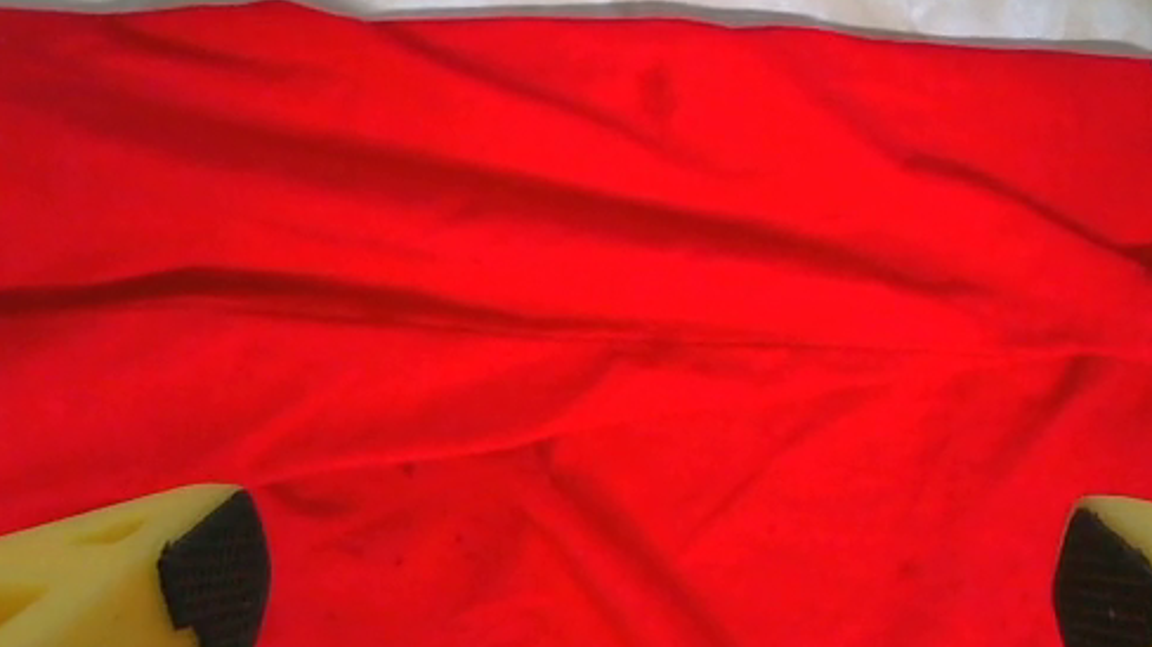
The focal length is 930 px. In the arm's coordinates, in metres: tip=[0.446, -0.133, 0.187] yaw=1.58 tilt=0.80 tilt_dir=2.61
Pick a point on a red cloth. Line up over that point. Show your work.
Red cloth: at (664, 378)
Where the gripper would land: (362, 454)
Error right in the picture ≈ 0.084 m
Error up in the picture ≈ 0.019 m
Picture right, in the arm's axes = (cos(yaw), sin(yaw)) = (cos(1.58), sin(1.58)) = (-0.009, 1.000)
Picture up, in the arm's axes = (-sin(yaw), cos(yaw)) = (-1.000, -0.009)
Move = error right × picture right + error up × picture up = 0.084 × (-0.009, 1.000) + 0.019 × (-1.000, -0.009) = (-0.020, 0.084) m
New position = tip + move = (0.446, -0.133) + (-0.020, 0.084) = (0.426, -0.049) m
Distance to move = √((-0.020)² + 0.084²) = 0.086 m
Already lined up (within 0.02 m)? 0.086 ≥ 0.02, so no
